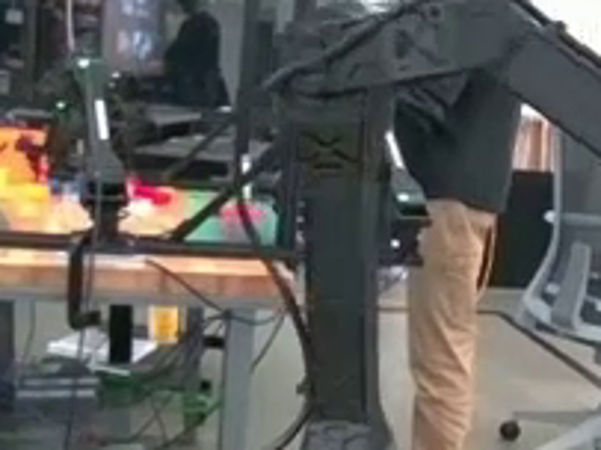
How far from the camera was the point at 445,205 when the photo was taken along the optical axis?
215.2 centimetres

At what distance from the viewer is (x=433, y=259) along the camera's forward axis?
85.64 inches

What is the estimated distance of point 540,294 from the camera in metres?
3.323

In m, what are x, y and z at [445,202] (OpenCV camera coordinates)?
(0.328, -0.047, 2.150)

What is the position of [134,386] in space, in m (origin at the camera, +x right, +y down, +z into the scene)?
(-0.505, 0.500, 2.954)

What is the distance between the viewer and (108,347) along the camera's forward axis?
3190 mm

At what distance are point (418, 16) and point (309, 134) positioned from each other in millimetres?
87

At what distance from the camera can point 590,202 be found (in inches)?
126.12

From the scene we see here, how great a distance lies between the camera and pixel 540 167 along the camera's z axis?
3.375m

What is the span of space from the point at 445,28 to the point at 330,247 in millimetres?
136

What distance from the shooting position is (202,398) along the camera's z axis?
288.2cm

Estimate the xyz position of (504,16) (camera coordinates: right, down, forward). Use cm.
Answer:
(10.6, -10.7, 50.0)

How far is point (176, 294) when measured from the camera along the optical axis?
1.737 metres

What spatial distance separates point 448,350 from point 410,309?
0.133 meters

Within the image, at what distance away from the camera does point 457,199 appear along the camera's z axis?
213.7 centimetres
